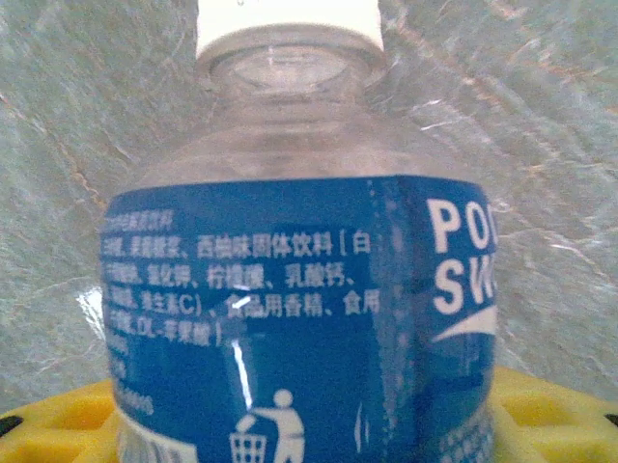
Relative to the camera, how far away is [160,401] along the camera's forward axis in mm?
52

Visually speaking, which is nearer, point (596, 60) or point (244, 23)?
point (244, 23)

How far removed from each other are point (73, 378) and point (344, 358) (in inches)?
3.83

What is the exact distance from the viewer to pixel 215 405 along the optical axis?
4.9 cm

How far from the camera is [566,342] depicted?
0.113 metres

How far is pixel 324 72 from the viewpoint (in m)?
0.076

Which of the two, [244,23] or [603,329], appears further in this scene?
[603,329]

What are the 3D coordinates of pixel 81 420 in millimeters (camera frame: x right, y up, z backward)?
(-41, -35, -69)

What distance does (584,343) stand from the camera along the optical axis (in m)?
0.113

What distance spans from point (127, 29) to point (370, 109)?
69mm

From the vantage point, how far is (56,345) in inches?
4.26

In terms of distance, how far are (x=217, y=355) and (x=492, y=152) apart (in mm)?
95

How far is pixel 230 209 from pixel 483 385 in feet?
0.158

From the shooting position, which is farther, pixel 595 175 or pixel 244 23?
pixel 595 175

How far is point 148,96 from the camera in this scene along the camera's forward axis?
103 mm

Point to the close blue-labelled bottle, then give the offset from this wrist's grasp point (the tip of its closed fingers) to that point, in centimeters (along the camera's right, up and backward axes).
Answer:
(290, 317), offset (-0.3, 2.4, 4.4)

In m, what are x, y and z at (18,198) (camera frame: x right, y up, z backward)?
(-0.079, 0.010, -0.104)

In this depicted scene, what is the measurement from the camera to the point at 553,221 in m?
0.110
